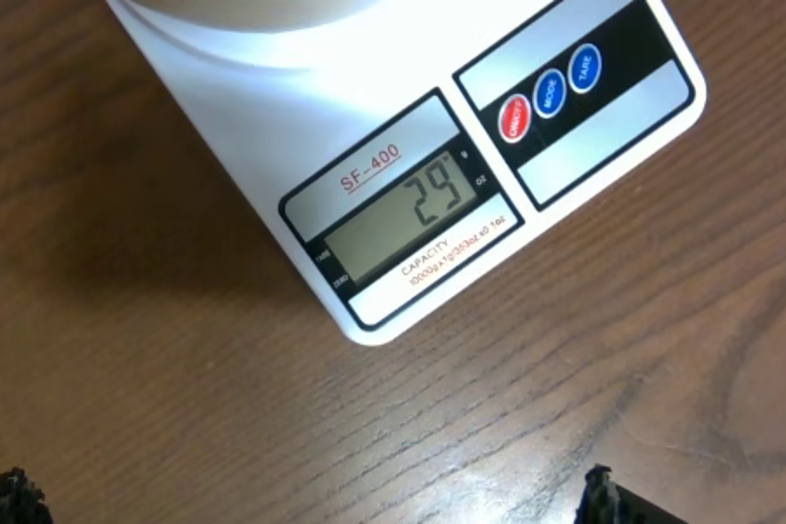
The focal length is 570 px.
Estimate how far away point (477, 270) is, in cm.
19.7
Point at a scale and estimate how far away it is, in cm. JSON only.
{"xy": [416, 127], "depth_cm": 19.0}
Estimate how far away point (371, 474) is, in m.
0.216
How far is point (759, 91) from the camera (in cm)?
20.8
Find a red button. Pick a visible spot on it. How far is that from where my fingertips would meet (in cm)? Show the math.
Where the fingertips would meet: pixel (308, 514), depth ≈ 9.5 cm
Red button: pixel (515, 114), depth ≈ 19.1 cm
Ahead = object depth - fingertip depth = 19.1 - 9.5 = 9.6 cm
Right of the fingertips ≈ 7.0 cm
Down from the fingertips ≈ -10.2 cm
Distance = sqrt(ahead^2 + right^2 + down^2) = sqrt(9.6^2 + 7.0^2 + (-10.2)^2) = 15.7 cm
